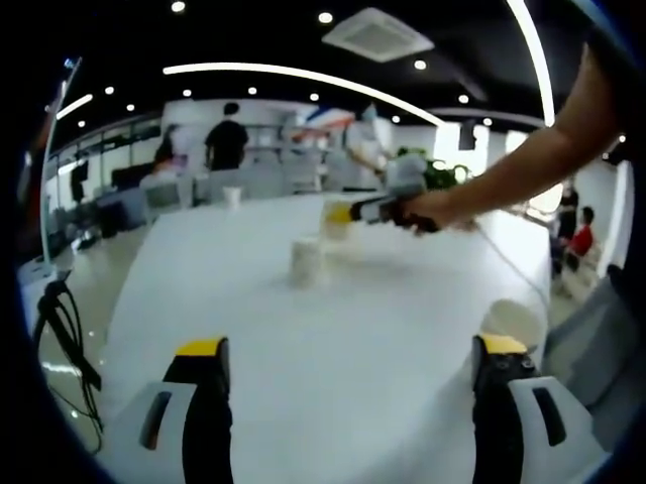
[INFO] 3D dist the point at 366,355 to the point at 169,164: 252 cm
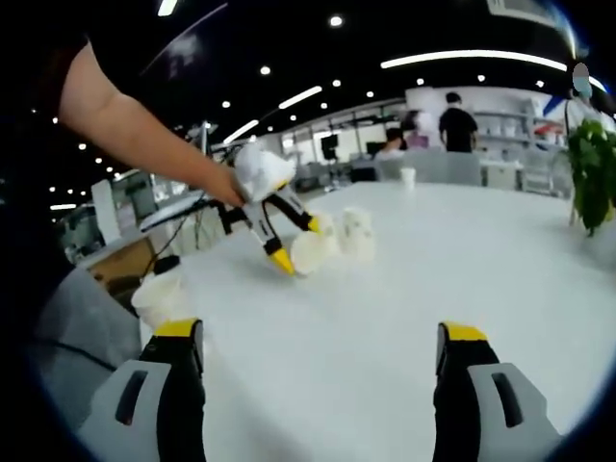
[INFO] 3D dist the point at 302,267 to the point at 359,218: 13 cm
